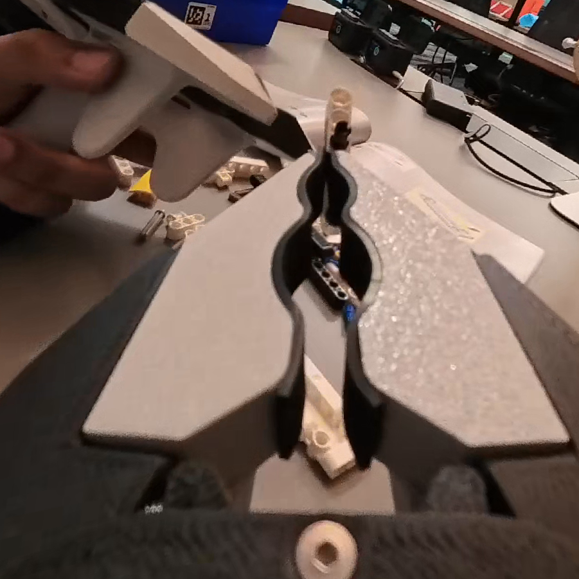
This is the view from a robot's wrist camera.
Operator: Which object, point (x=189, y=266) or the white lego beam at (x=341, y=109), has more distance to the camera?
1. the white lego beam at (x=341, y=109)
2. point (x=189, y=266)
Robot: 1. the white lego beam at (x=341, y=109)
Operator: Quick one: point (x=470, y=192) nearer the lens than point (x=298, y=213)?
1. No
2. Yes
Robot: 1. No
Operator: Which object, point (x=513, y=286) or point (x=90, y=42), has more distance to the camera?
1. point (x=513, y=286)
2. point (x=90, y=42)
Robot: 2. point (x=90, y=42)
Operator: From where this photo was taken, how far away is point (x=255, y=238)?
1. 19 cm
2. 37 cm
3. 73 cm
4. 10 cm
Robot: 4. 10 cm
